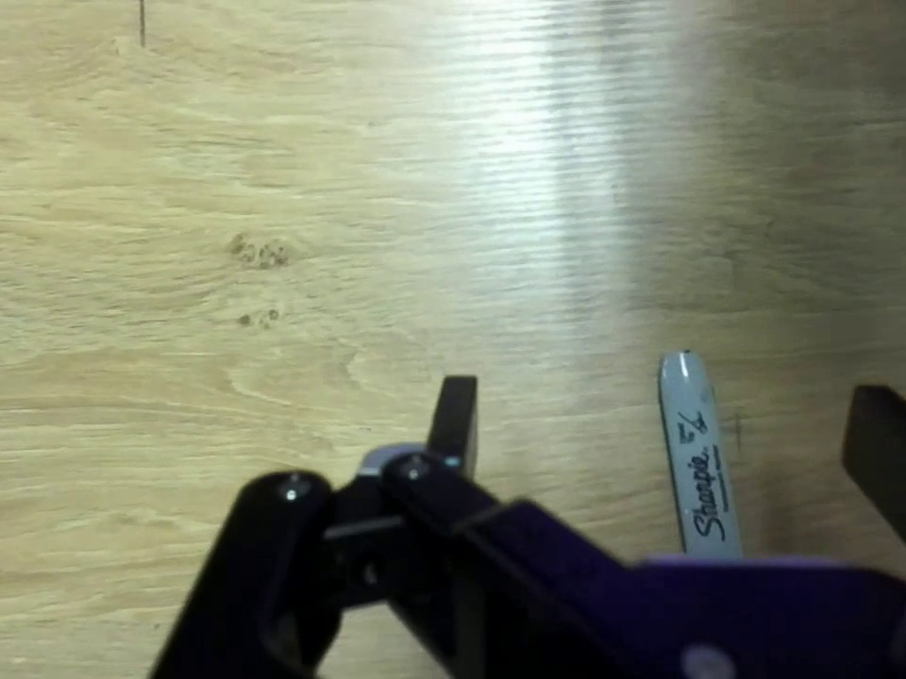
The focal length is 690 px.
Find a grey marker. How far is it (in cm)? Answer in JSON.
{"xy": [687, 394], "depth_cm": 26.0}
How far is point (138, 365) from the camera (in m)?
0.28
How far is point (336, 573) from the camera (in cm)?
11.2
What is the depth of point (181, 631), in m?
0.08
